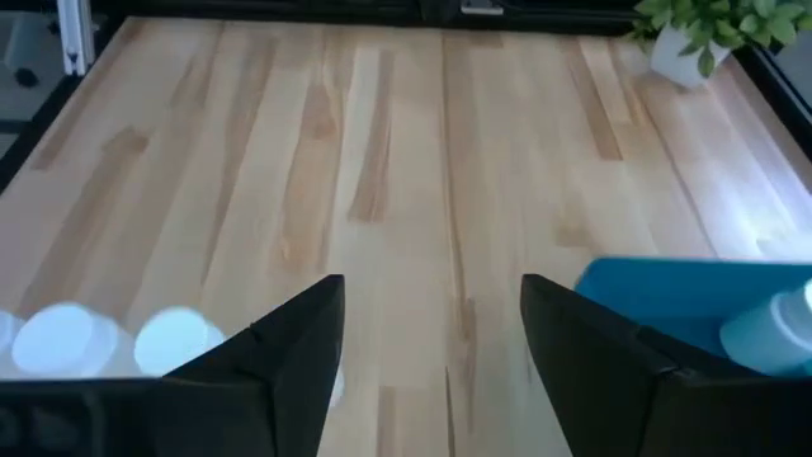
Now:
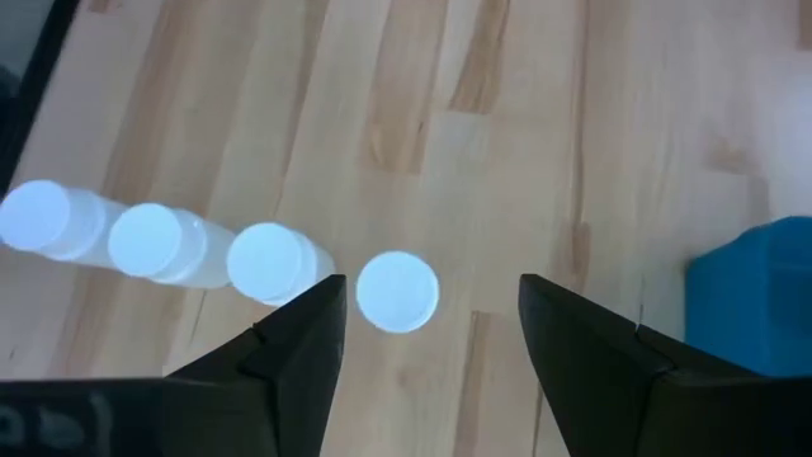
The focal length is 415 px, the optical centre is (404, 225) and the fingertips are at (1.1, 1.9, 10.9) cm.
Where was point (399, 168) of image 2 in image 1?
[307, 268]
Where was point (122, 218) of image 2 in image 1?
[32, 320]
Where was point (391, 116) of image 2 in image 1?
[299, 228]
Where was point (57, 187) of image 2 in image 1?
out of view
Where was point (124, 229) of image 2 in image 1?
[34, 329]
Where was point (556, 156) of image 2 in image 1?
[438, 247]
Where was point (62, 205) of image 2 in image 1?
out of view
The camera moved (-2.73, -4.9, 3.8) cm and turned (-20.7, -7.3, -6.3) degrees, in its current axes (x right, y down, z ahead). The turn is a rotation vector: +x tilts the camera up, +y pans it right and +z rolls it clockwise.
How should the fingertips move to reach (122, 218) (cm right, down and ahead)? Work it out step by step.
Same point in image 1: (32, 320)
Lens distortion: small
Corrected for the turn = (32, 320) rotated by (20.7, 7.3, 6.3) degrees = (118, 132)
Disparity in y = 132 - 218 = -86 px
Pixels from centre = 132 - 225 = -93 px
Depth = (focal length * move down - pixels from centre * move ahead) / disparity = (415 * (-4.9) - (-93) * 3.8) / (-86) = (-2033.5 - (-353.4)) / (-86) = -1680.1 / (-86) = 19.5 cm
Right of the camera ≈ -13.4 cm
Down from the camera ≈ -0.3 cm
From the fingertips = (right, down, depth) - fingertips = (-13.4, -0.3, 19.5) - (1.1, 1.9, 10.9) = (-14.5, -2.2, 8.6) cm
Would the fingertips close on that exact spot? no
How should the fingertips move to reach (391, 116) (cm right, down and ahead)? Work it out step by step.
Same point in image 1: (299, 228)
Lens distortion: small
Corrected for the turn = (299, 228) rotated by (20.7, 7.3, 6.3) degrees = (358, 64)
Disparity in y = 64 - 116 = -52 px
Pixels from centre = 64 - 225 = -161 px
Depth = (focal length * move down - pixels from centre * move ahead) / disparity = (415 * (-4.9) - (-161) * 3.8) / (-52) = (-2033.5 - (-611.8)) / (-52) = -1421.7 / (-52) = 27.3 cm
Right of the camera = (x - centre x) * depth / focal length = (391 - 404) * 27.3 / 415 = -0.9 cm
Down from the camera = (y - centre y) * depth / focal length = (116 - 225) * 27.3 / 415 = -7.2 cm
From the fingertips = (right, down, depth) - fingertips = (-0.9, -7.2, 27.3) - (1.1, 1.9, 10.9) = (-2.0, -9.1, 16.4) cm
Would the fingertips close on that exact spot? no
